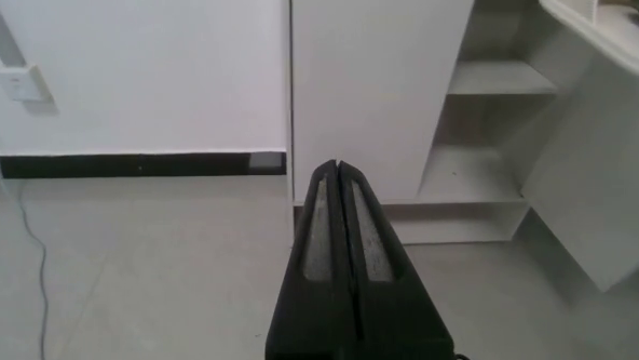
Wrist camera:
### In terms of depth, which comes first from the camera: the cabinet @ (374, 87) or the spot at pixel (150, 32)?
The cabinet @ (374, 87)

### Estimate the camera's range to the spot at pixel (280, 134).
84.4 centimeters

### What's the range from the camera to the spot at pixel (610, 186)?
51.7 centimeters

### does the camera sit more than 26 centimeters from the spot at pixel (633, 240)
Yes

